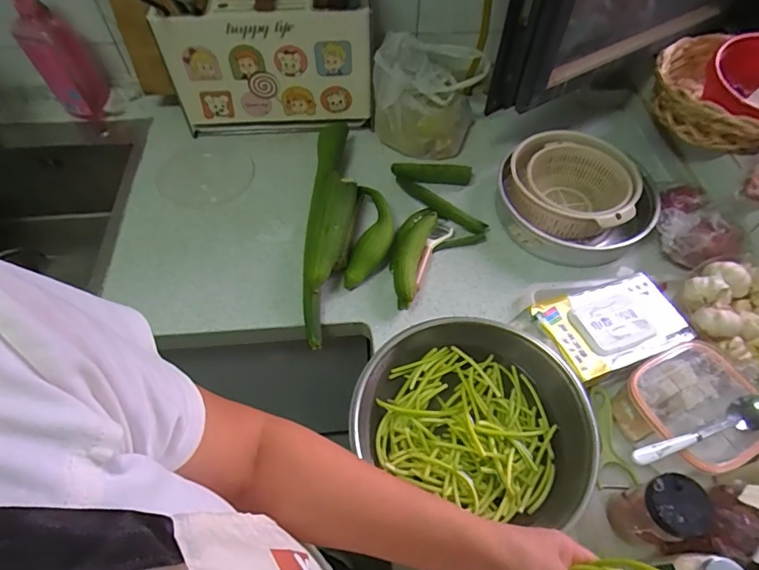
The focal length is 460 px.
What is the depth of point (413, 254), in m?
0.71
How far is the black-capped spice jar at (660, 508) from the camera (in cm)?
49.9
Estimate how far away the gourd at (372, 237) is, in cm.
75.5
